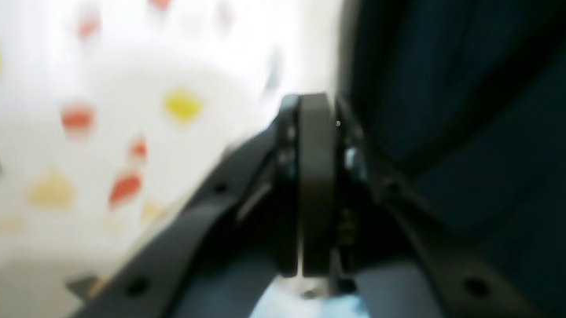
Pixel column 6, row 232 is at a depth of 5.3 inches.
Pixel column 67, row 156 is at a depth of 5.4 inches.
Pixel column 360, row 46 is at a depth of 5.7 inches.
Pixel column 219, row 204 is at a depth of 3.3 inches.
